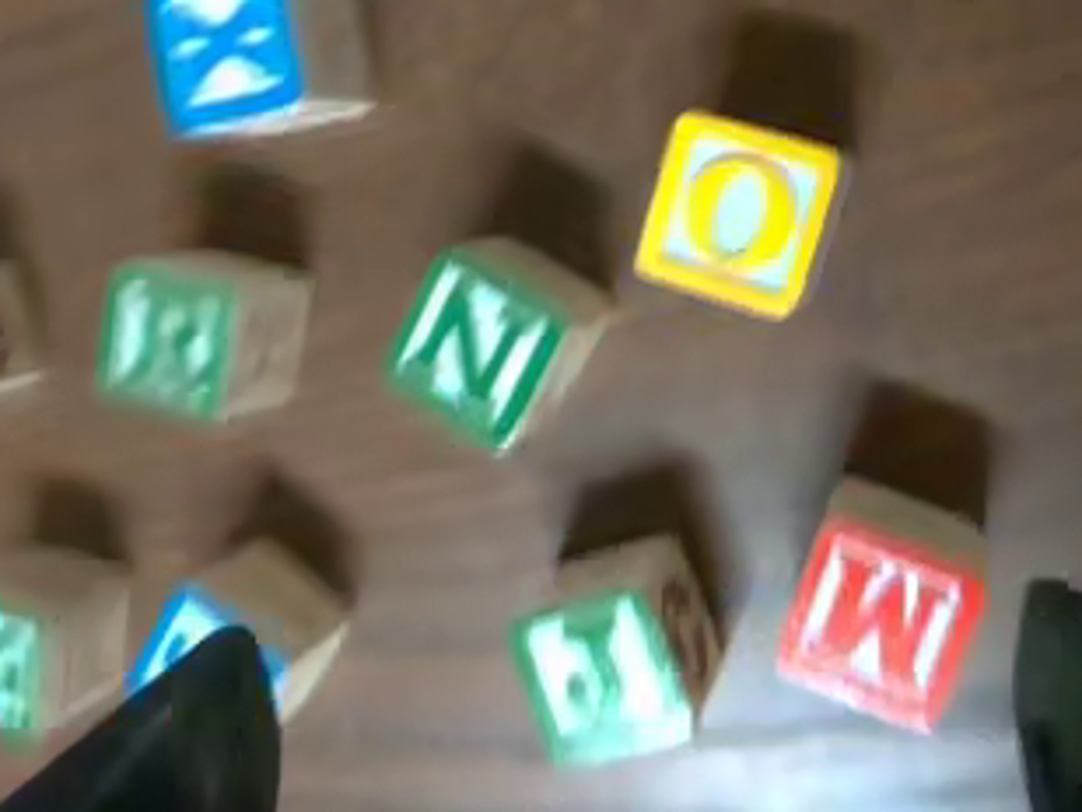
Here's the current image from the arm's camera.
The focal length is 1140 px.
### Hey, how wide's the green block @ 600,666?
3.0 centimetres

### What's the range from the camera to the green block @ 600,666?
21.5 centimetres

